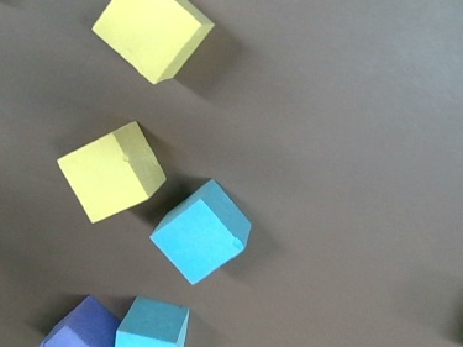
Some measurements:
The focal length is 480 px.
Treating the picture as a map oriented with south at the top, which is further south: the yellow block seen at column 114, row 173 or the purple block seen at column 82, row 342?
the yellow block
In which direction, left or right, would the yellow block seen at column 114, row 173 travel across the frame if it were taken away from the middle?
left
